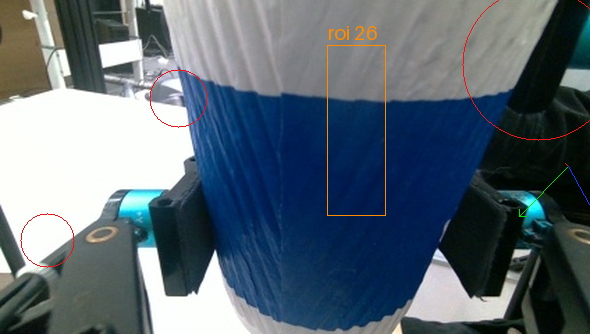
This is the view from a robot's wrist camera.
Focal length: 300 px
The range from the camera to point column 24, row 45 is 1.80 meters.
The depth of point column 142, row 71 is 2.52 meters.
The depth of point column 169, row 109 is 0.52 meters.
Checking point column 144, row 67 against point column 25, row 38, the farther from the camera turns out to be point column 144, row 67.
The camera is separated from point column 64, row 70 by 1.76 meters.
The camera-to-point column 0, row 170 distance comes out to 0.31 meters.
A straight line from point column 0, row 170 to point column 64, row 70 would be 1.89 meters long.
